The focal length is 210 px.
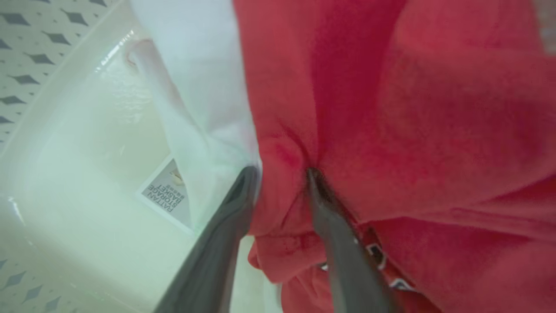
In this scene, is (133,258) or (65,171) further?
(133,258)

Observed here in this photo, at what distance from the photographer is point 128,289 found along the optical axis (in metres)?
0.14

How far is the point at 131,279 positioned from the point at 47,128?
10.4 cm

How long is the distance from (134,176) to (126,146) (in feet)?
0.06

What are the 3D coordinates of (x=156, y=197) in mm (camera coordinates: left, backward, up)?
(74, -126, -19)

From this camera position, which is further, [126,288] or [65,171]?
[126,288]

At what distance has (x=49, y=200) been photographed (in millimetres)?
112

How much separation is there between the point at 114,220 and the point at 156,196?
0.03 meters

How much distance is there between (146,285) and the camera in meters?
0.14

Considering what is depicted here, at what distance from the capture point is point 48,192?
0.362 feet

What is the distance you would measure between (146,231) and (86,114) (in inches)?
3.00

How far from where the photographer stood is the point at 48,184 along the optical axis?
0.11m

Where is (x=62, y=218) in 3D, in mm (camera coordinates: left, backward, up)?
(127, -116, -30)

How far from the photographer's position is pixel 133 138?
116mm

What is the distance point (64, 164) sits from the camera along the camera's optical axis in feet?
0.36

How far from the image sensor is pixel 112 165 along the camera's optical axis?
4.55 inches

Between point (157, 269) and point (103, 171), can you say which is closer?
point (103, 171)
